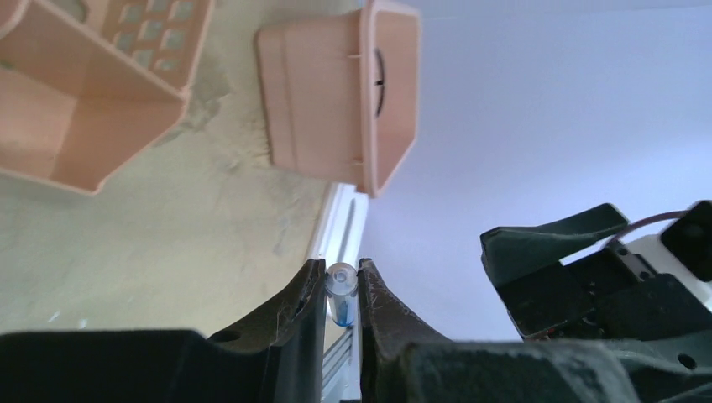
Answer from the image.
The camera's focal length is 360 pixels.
<question>Need depth of point x=588, y=135 from the camera. Use inches. Tell me briefly.</question>
<answer>I'd estimate 28.1 inches.</answer>
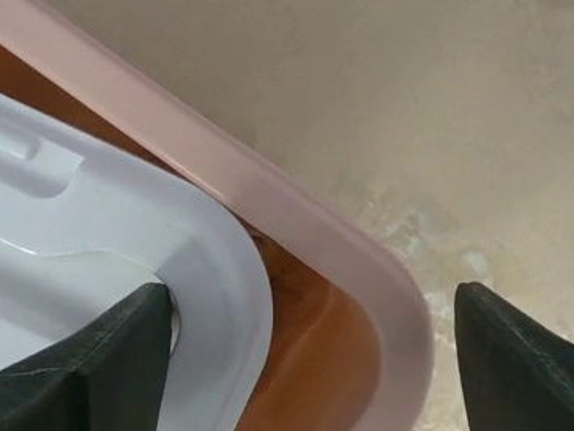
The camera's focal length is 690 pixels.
<question>Need depth of point x=234, y=296 from the camera. Use inches. Tell me briefly.</question>
<answer>I'd estimate 5.5 inches.</answer>
